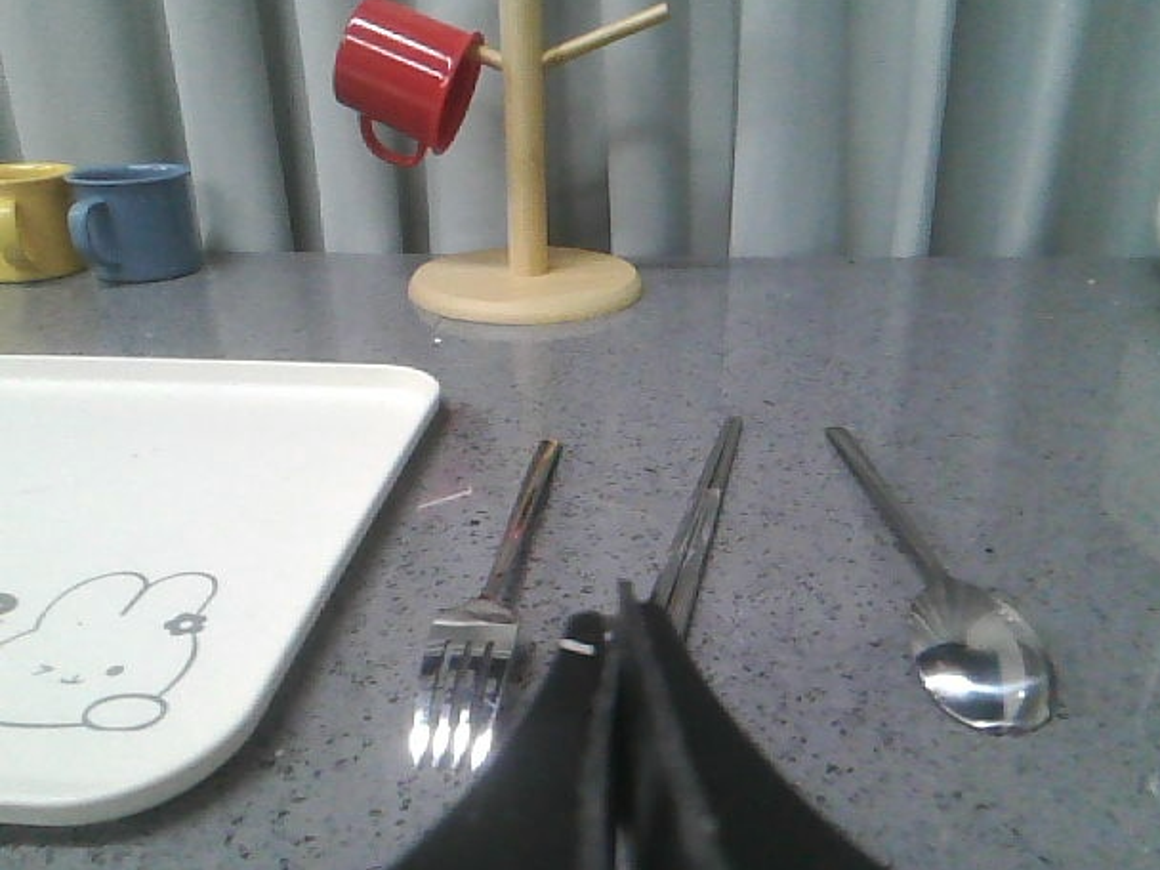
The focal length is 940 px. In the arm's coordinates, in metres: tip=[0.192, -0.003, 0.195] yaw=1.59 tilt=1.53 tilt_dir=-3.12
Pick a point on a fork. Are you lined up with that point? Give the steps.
Fork: at (487, 619)
Spot straight below the gripper: below the picture
Error right in the picture ≈ -0.041 m
Error up in the picture ≈ 0.125 m
Picture right, in the arm's axes = (cos(yaw), sin(yaw)) = (cos(1.59), sin(1.59)) = (-0.019, 1.000)
Picture up, in the arm's axes = (-sin(yaw), cos(yaw)) = (-1.000, -0.019)
Move = error right × picture right + error up × picture up = -0.041 × (-0.019, 1.000) + 0.125 × (-1.000, -0.019) = (-0.124, -0.043) m
Target = tip + move = (0.192, -0.003) + (-0.124, -0.043) = (0.068, -0.046) m
Length of the move = √((-0.124)² + (-0.043)²) = 0.131 m
Lined up (within 0.02 m)? 0.131 ≥ 0.02, so no
